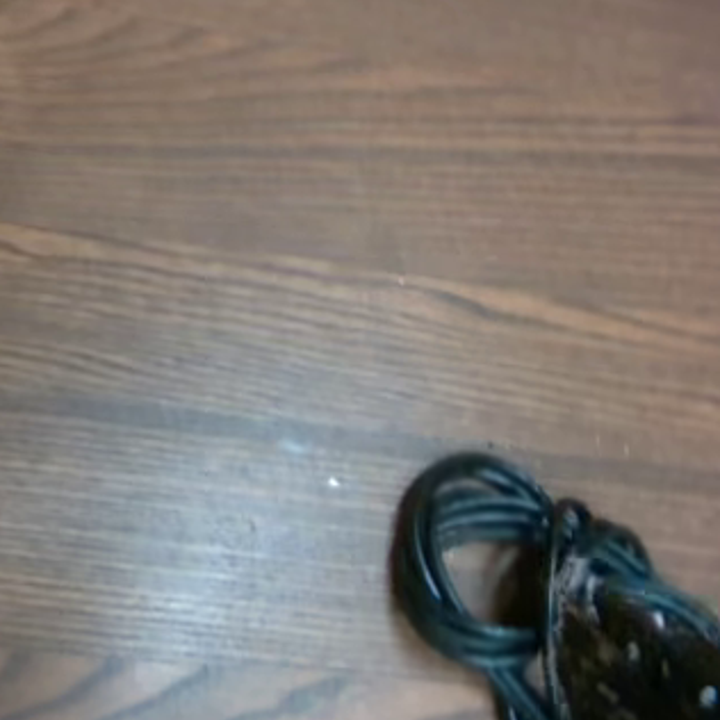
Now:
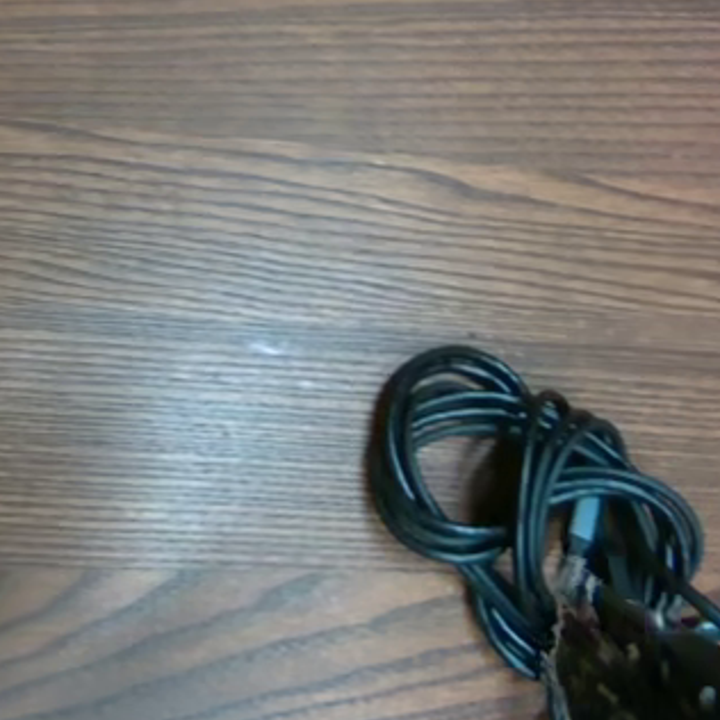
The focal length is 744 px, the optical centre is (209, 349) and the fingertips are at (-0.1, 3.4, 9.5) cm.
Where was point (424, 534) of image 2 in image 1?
[452, 635]
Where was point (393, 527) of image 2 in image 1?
[420, 628]
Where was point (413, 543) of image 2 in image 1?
[440, 644]
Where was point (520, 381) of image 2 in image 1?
[540, 490]
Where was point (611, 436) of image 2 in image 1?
[634, 545]
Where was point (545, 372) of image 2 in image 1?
[564, 484]
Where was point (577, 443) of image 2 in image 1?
[599, 551]
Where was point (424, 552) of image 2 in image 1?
[452, 655]
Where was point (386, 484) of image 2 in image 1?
[411, 582]
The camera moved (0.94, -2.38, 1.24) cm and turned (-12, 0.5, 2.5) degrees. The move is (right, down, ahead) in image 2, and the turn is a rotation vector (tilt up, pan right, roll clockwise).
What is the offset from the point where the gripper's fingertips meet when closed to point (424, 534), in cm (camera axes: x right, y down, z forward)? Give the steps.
In image 1: (452, 635)
Lens distortion: small
Corrected for the turn = (452, 635) rotated by (12, -0.5, -2.5) degrees = (440, 457)
Parallax in y = 457 − 534 = -77 px
Pixels from centre = 457 − 349 = 108 px
Depth = (focal length × move down − pixels from centre × move ahead) ÷ parallax = (744 × (-2.38) − 108 × 1.24) ÷ (-77) = (-1770.72 − 133.92) ÷ (-77) = -1904.64 ÷ (-77) = 24.7 cm
Right of the camera = (x − centre x) × depth ÷ focal length = (424 − 209) × 24.7 ÷ 744 = 7.1 cm
Down from the camera = (y − centre y) × depth ÷ focal length = (534 − 349) × 24.7 ÷ 744 = 6.1 cm
Offset = (right, down, depth) − fingertips = (7.1, 6.1, 24.7) − (-0.1, 3.4, 9.5) = (7.2, 2.7, 15.2) cm
Between the fingers? no
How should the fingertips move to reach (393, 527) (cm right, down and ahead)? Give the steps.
In image 1: (420, 628)
Lens distortion: small
Corrected for the turn = (420, 628) rotated by (12, -0.5, -2.5) degrees = (410, 452)
Parallax in y = 452 − 527 = -75 px
Pixels from centre = 452 − 349 = 103 px
Depth = (focal length × move down − pixels from centre × move ahead) ÷ parallax = (744 × (-2.38) − 103 × 1.24) ÷ (-75) = (-1770.72 − 127.72) ÷ (-75) = -1898.44 ÷ (-75) = 25.3 cm
Right of the camera = (x − centre x) × depth ÷ focal length = (393 − 209) × 25.3 ÷ 744 = 6.3 cm
Down from the camera = (y − centre y) × depth ÷ focal length = (527 − 349) × 25.3 ÷ 744 = 6.1 cm
Offset = (right, down, depth) − fingertips = (6.3, 6.1, 25.3) − (-0.1, 3.4, 9.5) = (6.4, 2.7, 15.8) cm
Between the fingers? no
